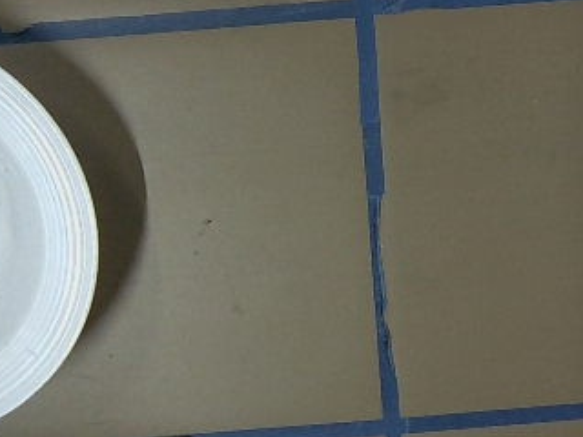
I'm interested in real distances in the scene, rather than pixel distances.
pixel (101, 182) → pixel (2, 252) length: 65 mm
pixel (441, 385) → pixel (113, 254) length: 200 mm
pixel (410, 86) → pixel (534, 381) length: 186 mm
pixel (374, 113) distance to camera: 453 mm
